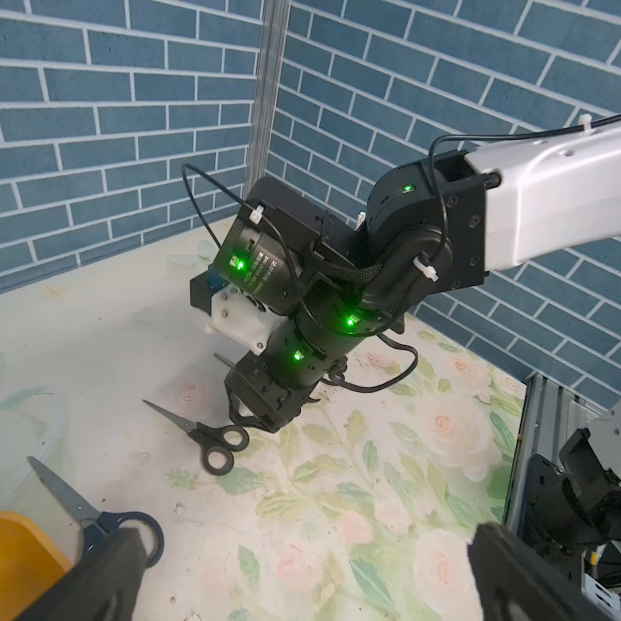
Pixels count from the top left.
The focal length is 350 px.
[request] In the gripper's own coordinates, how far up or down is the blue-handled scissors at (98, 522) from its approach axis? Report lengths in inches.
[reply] Down: 8.2 in
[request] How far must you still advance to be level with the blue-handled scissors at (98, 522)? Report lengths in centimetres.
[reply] Around 15.1 cm
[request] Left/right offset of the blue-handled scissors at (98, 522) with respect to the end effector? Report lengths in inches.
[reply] Left: 7.7 in
